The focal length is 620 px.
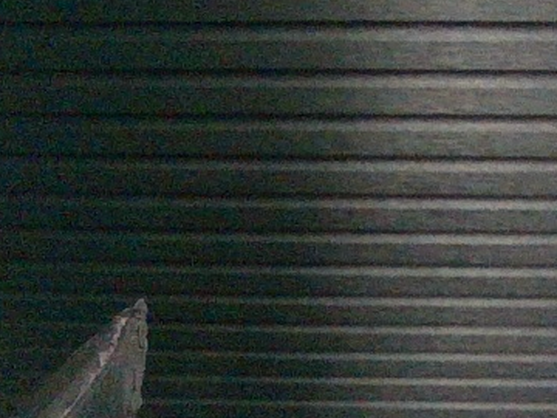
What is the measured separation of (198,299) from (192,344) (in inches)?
1.57

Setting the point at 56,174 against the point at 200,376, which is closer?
the point at 56,174

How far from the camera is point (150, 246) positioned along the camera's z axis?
36.7cm

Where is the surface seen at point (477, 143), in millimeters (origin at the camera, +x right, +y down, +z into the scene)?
(102, -34, 308)

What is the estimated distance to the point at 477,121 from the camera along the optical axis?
0.301 meters

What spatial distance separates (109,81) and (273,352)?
198 millimetres

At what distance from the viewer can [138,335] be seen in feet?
0.328

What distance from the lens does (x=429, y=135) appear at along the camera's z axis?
1.013ft

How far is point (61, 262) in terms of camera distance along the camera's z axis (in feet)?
1.243

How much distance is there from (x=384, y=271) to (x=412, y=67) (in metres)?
0.127

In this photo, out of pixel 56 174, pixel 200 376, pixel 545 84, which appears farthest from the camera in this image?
pixel 200 376

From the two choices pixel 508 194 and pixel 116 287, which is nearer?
pixel 508 194

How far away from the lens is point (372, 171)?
0.325 meters

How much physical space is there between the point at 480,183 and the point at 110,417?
26.9 centimetres

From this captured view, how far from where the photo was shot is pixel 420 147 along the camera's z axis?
12.36 inches

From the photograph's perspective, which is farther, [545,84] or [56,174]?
[56,174]

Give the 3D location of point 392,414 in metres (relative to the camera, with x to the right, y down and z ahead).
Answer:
(0.078, 0.141, 0.426)

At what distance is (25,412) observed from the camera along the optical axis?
0.082 metres

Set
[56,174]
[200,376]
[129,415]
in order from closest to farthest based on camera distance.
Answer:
1. [129,415]
2. [56,174]
3. [200,376]

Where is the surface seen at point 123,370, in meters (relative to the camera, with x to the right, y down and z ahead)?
(-0.022, 0.023, 0.093)

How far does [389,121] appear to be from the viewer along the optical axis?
306 mm

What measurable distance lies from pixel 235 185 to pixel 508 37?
0.158 meters

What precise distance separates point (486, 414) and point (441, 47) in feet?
0.871
